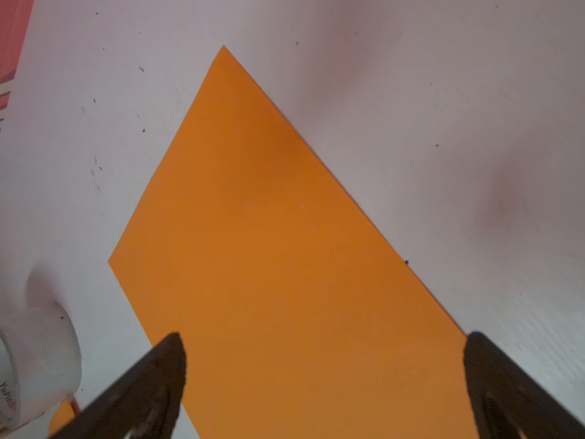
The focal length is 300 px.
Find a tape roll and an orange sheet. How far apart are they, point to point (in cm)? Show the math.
Tape roll: pixel (30, 345), depth ≈ 27.6 cm
Orange sheet: pixel (253, 261), depth ≈ 18.9 cm
Offset in the image plane ≈ 24.7 cm
Depth offset = 27.6 − 18.9 = 8.7 cm
Total distance = √(offset in the image plane² + depth offset²) = √(24.7² + 8.7²) = 26.2 cm
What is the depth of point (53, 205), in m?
0.316
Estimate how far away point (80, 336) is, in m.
0.306
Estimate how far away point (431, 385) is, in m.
0.141
